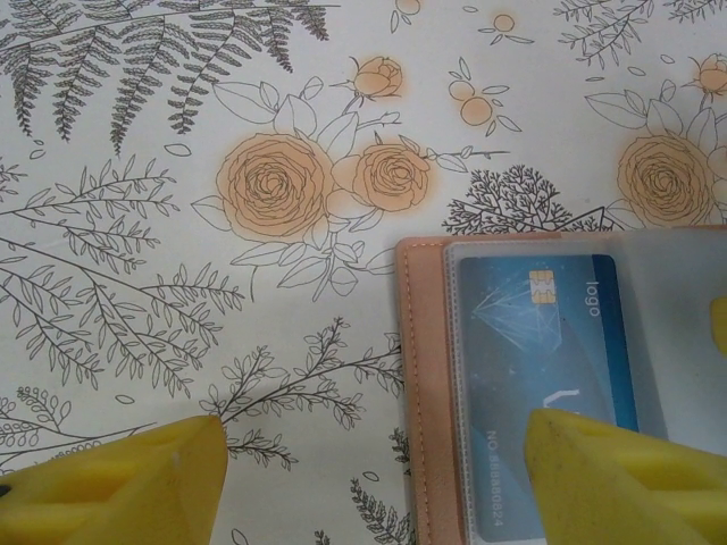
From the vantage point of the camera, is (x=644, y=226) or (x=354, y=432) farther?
(x=644, y=226)

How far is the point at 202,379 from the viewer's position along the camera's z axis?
140 mm

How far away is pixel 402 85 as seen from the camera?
167mm

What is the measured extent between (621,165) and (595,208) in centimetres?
2.2

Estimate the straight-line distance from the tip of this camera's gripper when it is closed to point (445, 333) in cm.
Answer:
5.7

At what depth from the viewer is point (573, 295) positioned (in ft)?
0.480

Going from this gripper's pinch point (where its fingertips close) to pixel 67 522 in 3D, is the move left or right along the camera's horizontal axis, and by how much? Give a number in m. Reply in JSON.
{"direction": "left", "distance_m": 0.042}

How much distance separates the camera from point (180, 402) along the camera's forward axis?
0.138m

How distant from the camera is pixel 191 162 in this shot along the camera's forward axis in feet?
0.503

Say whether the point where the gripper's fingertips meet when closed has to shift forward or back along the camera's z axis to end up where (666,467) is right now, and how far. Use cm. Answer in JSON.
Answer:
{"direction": "back", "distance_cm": 2.3}

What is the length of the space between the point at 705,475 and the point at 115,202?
0.168 metres

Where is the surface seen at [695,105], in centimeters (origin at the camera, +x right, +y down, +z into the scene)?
(13.3, -6.8, 17.7)

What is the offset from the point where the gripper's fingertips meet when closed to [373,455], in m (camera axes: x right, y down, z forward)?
(0.000, 0.023, 0.046)

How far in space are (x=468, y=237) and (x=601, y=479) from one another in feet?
0.327

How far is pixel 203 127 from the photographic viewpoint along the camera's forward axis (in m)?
0.156

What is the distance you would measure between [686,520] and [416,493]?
0.295 feet

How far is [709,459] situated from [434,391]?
0.081m

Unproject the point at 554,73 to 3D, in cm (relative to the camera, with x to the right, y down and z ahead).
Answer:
(7.4, -7.9, 17.4)

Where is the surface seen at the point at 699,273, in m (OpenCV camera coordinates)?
(0.111, 0.000, 0.146)

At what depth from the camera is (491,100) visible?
6.65 inches

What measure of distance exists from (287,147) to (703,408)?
0.162 metres

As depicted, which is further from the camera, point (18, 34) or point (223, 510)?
point (18, 34)

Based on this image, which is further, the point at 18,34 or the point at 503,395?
the point at 18,34

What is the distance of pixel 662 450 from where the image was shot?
7.1 centimetres

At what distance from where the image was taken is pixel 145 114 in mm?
156
